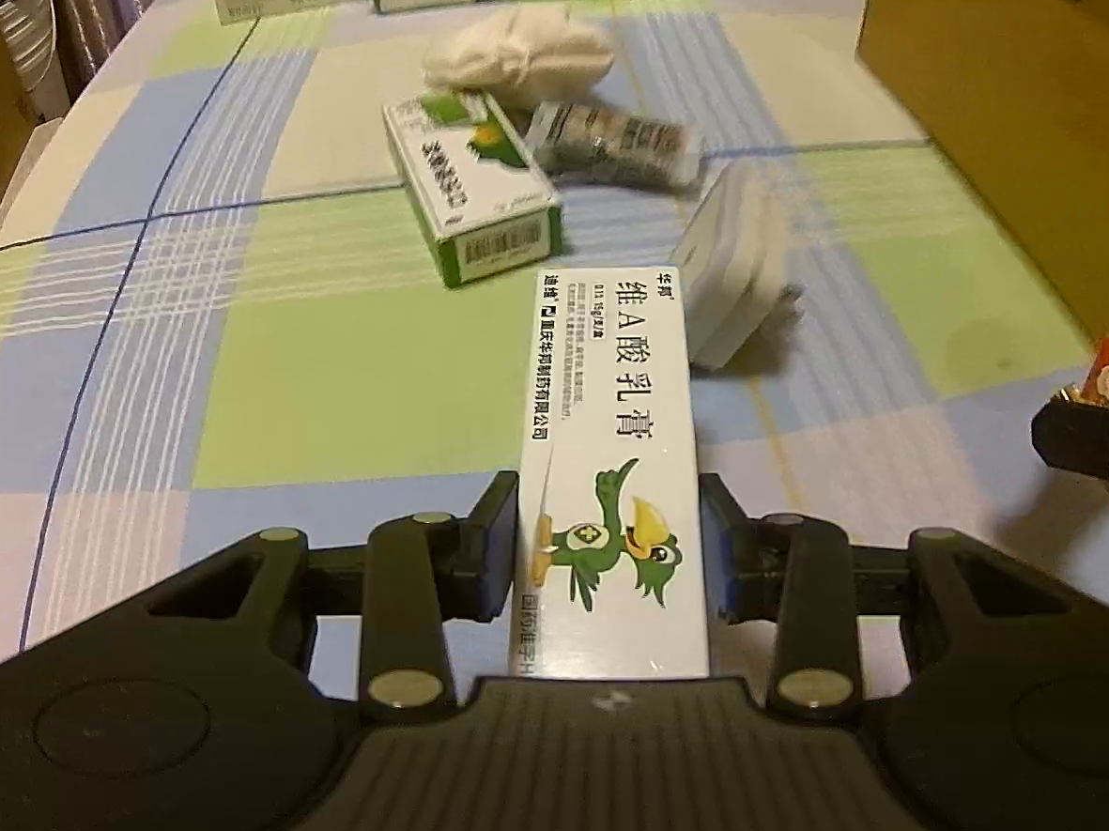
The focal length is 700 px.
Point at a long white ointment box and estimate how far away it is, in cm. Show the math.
Pixel: (612, 436)
Edge pixels: (519, 473), (697, 471)
Apparent span = sqrt((697 - 519)^2 + (473 - 471)^2) = 178 px
True span ≈ 3.7 cm
Distance from the camera = focal length * true span / apparent span = 700 * 3.7 / 178 = 14.6 cm
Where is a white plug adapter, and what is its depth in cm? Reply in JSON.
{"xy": [737, 275], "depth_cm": 22.6}
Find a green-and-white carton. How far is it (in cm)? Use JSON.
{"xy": [470, 186], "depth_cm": 29.6}
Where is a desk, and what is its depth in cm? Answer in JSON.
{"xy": [188, 369], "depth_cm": 26.0}
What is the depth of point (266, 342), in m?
0.272
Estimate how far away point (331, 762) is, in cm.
4.8
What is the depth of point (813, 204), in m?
0.341
